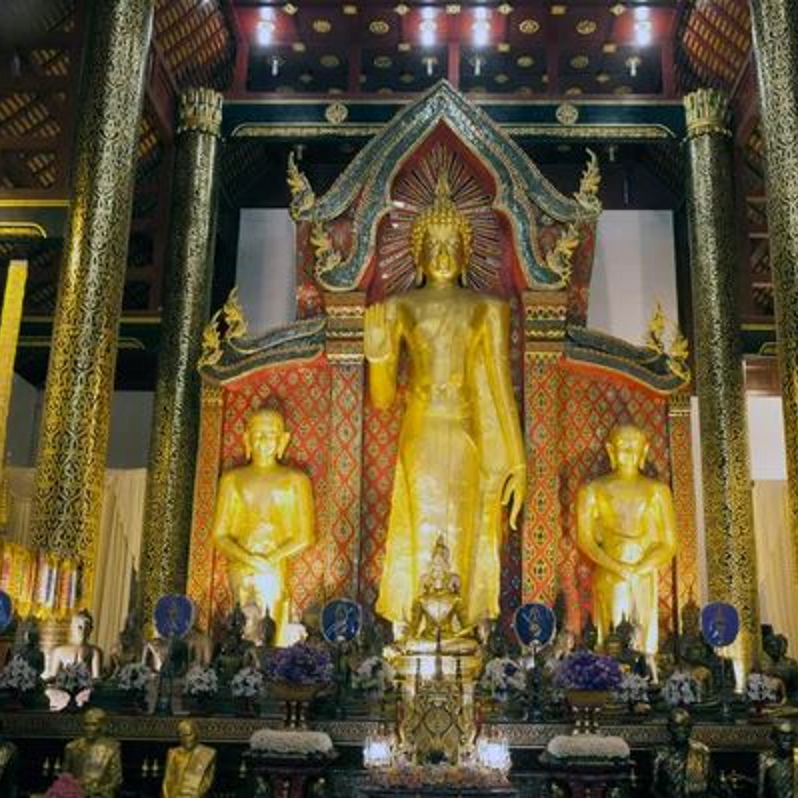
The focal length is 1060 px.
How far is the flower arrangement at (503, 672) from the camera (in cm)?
735.5
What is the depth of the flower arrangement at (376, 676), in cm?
781.2
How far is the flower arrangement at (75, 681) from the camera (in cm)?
710.5
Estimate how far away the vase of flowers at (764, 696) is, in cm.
716.0
